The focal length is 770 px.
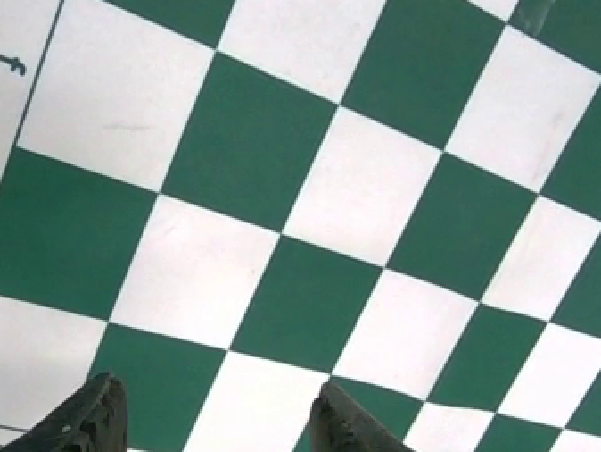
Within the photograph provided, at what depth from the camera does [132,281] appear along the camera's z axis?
198mm

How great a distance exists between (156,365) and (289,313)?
41mm

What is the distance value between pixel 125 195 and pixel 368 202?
0.07 m

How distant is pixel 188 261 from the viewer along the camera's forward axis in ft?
0.67

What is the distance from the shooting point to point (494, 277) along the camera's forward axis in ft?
0.82

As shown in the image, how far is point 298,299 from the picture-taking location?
0.726ft

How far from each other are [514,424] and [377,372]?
69mm

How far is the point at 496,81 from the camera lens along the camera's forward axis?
0.22 metres

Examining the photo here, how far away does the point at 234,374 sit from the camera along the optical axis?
22.2 centimetres

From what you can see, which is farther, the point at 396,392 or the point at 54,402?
the point at 396,392

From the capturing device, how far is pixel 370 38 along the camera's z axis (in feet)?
0.66

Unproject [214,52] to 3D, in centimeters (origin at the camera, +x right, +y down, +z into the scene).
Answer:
(-2.1, -4.1, 18.6)

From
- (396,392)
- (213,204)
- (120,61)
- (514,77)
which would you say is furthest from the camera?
(396,392)

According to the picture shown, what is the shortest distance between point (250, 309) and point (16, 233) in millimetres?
68

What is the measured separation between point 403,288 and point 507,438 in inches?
3.38

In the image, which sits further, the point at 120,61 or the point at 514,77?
the point at 514,77

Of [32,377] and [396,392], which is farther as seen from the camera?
[396,392]

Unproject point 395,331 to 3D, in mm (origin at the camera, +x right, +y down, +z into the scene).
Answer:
(29, 33, 241)

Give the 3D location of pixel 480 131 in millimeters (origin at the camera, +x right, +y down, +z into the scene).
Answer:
(50, -26, 227)

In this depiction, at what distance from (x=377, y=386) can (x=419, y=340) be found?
0.02 meters

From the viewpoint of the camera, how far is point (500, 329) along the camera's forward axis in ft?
0.85

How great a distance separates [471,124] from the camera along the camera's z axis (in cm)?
22.5

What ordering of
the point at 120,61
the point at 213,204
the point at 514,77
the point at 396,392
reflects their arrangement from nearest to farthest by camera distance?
1. the point at 120,61
2. the point at 213,204
3. the point at 514,77
4. the point at 396,392
